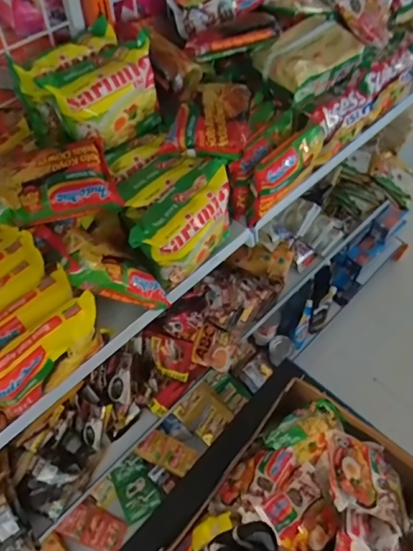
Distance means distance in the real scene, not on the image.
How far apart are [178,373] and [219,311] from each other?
6.00 inches

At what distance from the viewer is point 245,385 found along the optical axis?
49.39 inches

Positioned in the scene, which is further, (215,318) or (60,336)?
(215,318)

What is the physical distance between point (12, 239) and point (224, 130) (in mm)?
273

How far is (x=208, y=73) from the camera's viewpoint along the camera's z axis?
62.5cm

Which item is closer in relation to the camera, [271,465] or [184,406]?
[271,465]

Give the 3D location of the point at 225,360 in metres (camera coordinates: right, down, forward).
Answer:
(0.038, 0.170, 0.873)

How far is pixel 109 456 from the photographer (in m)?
0.807

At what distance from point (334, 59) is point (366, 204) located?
569 millimetres

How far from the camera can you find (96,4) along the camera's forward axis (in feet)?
1.786

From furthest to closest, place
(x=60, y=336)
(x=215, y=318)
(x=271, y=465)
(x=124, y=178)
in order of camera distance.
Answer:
(x=215, y=318) > (x=271, y=465) > (x=124, y=178) > (x=60, y=336)

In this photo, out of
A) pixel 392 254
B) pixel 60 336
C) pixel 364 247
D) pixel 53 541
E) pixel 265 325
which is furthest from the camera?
pixel 392 254

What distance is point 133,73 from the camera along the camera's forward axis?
1.727 feet

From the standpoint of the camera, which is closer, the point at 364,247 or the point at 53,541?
the point at 53,541

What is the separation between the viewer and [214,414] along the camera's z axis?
1.182 m

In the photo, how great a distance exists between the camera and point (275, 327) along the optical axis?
1268 millimetres

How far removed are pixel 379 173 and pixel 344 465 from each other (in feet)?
2.342

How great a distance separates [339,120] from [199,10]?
0.814 feet

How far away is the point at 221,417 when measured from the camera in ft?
3.885

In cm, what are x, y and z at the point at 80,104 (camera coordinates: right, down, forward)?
(-14.4, -19.6, 50.0)

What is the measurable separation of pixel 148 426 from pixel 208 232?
48.1cm

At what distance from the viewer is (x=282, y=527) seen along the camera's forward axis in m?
0.623

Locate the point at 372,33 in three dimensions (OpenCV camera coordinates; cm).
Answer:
(26.3, -38.2, 68.9)
